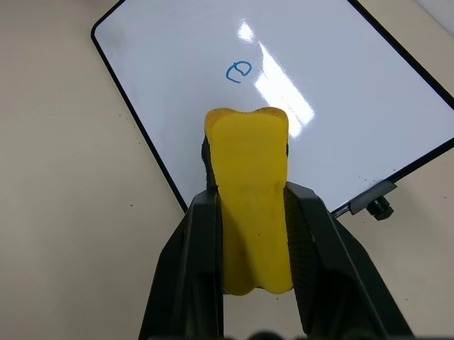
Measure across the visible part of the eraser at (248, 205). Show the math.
True size ≈ 6.1 cm
Edges: (246, 112), (251, 290)
Apparent size = √((251 − 246)² + (290 − 112)²) = 178 px
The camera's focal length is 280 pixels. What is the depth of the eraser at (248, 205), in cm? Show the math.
Distance = focal length × true size ÷ apparent size = 280 × 6.1 ÷ 178 = 9.6 cm
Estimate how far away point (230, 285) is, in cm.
9.0
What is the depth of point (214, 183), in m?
0.101
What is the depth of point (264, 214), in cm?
9.3
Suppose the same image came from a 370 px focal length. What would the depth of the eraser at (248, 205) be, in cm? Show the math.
Distance = focal length × true size ÷ apparent size = 370 × 6.1 ÷ 178 = 12.7 cm
